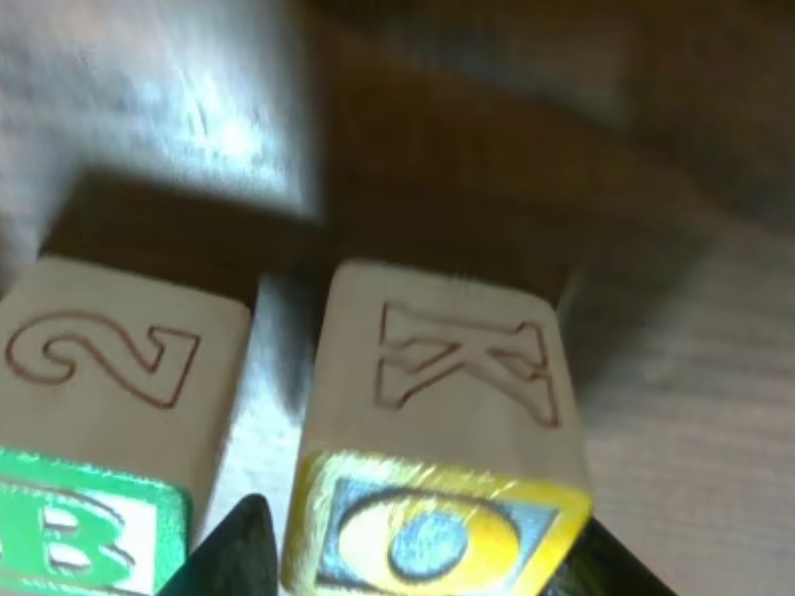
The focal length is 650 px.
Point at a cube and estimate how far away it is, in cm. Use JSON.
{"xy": [442, 502], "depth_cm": 6.6}
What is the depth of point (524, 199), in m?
0.078
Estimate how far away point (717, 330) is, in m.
0.088
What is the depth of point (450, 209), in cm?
7.9
